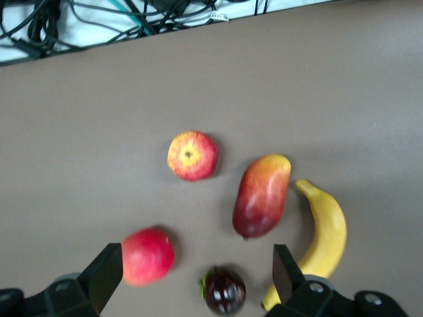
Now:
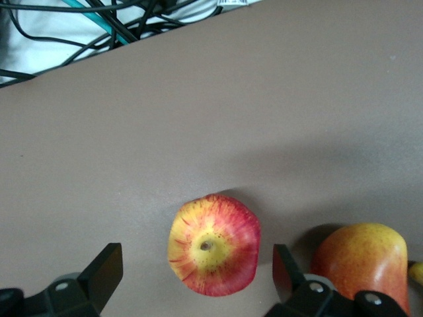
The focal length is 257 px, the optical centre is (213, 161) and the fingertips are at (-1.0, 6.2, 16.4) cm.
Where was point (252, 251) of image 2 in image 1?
[210, 158]
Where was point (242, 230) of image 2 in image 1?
[207, 147]
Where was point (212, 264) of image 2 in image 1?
[190, 163]
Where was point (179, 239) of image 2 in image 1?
[174, 149]
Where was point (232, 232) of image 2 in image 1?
[202, 147]
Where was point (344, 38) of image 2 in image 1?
[282, 50]
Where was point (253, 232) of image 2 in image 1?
[212, 149]
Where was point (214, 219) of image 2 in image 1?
[193, 140]
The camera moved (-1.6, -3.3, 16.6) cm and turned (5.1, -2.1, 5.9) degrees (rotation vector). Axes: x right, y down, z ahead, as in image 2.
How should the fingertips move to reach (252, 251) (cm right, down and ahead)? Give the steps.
In image 1: (210, 158)
Lens distortion: small
With the camera's turn undone = (210, 158) rotated by (-5.1, 2.1, -5.9) degrees = (220, 181)
Shift in y = 181 - 251 = -70 px
Pixels from centre = 181 - 161 = 20 px
Depth = (focal length * move down - pixels from centre * move ahead) / shift = (257 * (-3.3) - 20 * 16.6) / (-70) = (-848.1 - 332) / (-70) = -1180.1 / (-70) = 16.9 cm
Right of the camera = (x - centre x) * depth / focal length = (252 - 213) * 16.9 / 257 = 2.6 cm
Down from the camera = (y - centre y) * depth / focal length = (251 - 161) * 16.9 / 257 = 5.9 cm
From the fingertips = (right, down, depth) - fingertips = (2.6, 5.9, 16.9) - (-1.0, 6.2, 16.4) = (3.6, -0.3, 0.5) cm
Between the fingers? maybe
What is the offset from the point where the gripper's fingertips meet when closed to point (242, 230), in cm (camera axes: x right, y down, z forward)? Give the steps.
In image 1: (207, 147)
Lens distortion: small
With the camera's turn undone = (207, 147) rotated by (-5.1, 2.1, -5.9) degrees = (216, 170)
Shift in y = 170 - 230 = -60 px
Pixels from centre = 170 - 161 = 9 px
Depth = (focal length * move down - pixels from centre * move ahead) / shift = (257 * (-3.3) - 9 * 16.6) / (-60) = (-848.1 - 149.4) / (-60) = -997.5 / (-60) = 16.6 cm
Right of the camera = (x - centre x) * depth / focal length = (242 - 213) * 16.6 / 257 = 1.9 cm
Down from the camera = (y - centre y) * depth / focal length = (230 - 161) * 16.6 / 257 = 4.5 cm
From the fingertips = (right, down, depth) - fingertips = (1.9, 4.5, 16.6) - (-1.0, 6.2, 16.4) = (2.9, -1.7, 0.2) cm
Between the fingers? maybe
